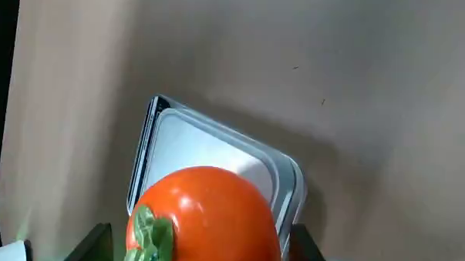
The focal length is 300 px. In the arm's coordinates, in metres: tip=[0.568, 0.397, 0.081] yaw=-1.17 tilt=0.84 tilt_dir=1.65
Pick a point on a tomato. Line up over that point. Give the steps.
Tomato: at (226, 255)
Where the gripper would land: (202, 226)
Error right in the image ≈ 0.021 m
Error up in the image ≈ -0.009 m
Image right, in the arm's axes = (cos(yaw), sin(yaw)) = (cos(-1.17), sin(-1.17)) = (0.390, -0.921)
Image up, in the arm's axes = (-sin(yaw), cos(yaw)) = (0.921, 0.390)
Move = error right * image right + error up * image up = 0.021 * (0.390, -0.921) + (-0.009) * (0.921, 0.390) = (0.000, -0.023) m
Goal = tip + move = (0.568, 0.397) + (0.000, -0.023) = (0.568, 0.374) m
Length of the move = sqrt(0.000^2 + (-0.023)^2) = 0.023 m
Already lined up (within 0.02 m)? 0.023 >= 0.02, so no
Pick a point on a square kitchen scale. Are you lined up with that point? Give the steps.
Square kitchen scale: at (180, 139)
Where the gripper would land: (202, 226)
Error right in the image ≈ -0.080 m
Error up in the image ≈ 0.051 m
Image right, in the arm's axes = (cos(yaw), sin(yaw)) = (cos(-1.17), sin(-1.17)) = (0.390, -0.921)
Image up, in the arm's axes = (-sin(yaw), cos(yaw)) = (0.921, 0.390)
Move = error right * image right + error up * image up = -0.080 * (0.390, -0.921) + 0.051 * (0.921, 0.390) = (0.016, 0.094) m
Goal = tip + move = (0.568, 0.397) + (0.016, 0.094) = (0.584, 0.491) m
Length of the move = sqrt(0.016^2 + 0.094^2) = 0.095 m
Lined up (within 0.02 m)? 0.095 >= 0.02, so no
